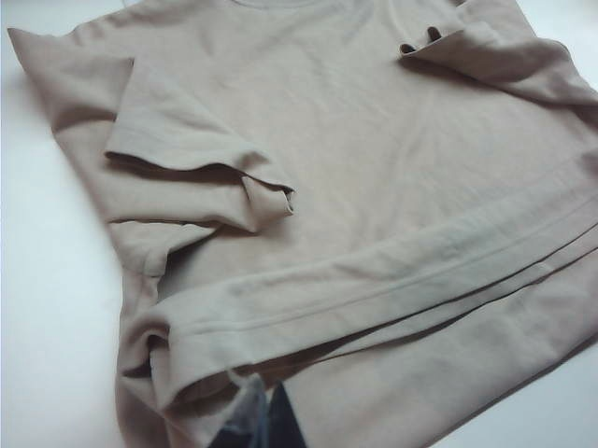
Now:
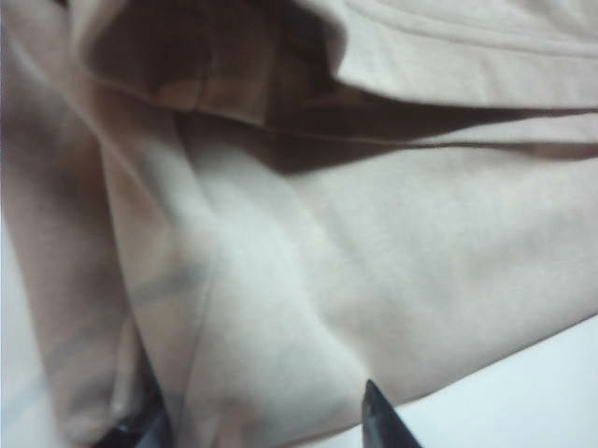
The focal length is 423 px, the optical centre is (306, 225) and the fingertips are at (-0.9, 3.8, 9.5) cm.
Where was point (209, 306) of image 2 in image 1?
out of view
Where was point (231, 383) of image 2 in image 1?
out of view
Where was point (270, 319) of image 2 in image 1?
out of view
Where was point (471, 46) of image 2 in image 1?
[326, 311]
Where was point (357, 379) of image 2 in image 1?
out of view
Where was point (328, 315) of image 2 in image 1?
out of view
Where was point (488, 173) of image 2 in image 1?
[358, 365]
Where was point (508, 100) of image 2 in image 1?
[356, 328]
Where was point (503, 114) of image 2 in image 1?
[357, 334]
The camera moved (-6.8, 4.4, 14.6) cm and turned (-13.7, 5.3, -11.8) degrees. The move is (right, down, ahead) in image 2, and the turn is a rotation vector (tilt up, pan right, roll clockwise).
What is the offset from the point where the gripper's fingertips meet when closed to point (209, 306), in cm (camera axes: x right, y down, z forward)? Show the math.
Match in image 1: out of view, so can't triangulate
Depth by eye ~ 9.7 cm
Right of the camera = (x - centre x) * depth / focal length = (209 - 306) * 9.7 / 423 = -2.2 cm
Down from the camera = (y - centre y) * depth / focal length = (306 - 225) * 9.7 / 423 = 1.9 cm
Offset = (right, down, depth) - fingertips = (-2.2, 1.9, 9.7) - (-0.9, 3.8, 9.5) = (-1.3, -1.9, 0.2) cm
Between the fingers? maybe
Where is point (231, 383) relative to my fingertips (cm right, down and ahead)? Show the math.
Match in image 1: out of view, so can't triangulate
Depth by eye ~ 9.6 cm
Right of the camera = (x - centre x) * depth / focal length = (231 - 306) * 9.6 / 423 = -1.7 cm
Down from the camera = (y - centre y) * depth / focal length = (383 - 225) * 9.6 / 423 = 3.6 cm
Offset = (right, down, depth) - fingertips = (-1.7, 3.6, 9.6) - (-0.9, 3.8, 9.5) = (-0.8, -0.2, 0.1) cm
Between the fingers? yes
